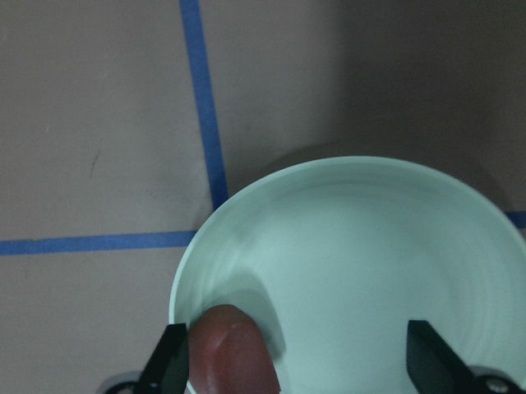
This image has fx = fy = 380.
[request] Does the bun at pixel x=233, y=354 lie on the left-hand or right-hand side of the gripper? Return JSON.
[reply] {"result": "left"}
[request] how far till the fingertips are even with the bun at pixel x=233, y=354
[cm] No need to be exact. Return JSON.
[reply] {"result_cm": 2}
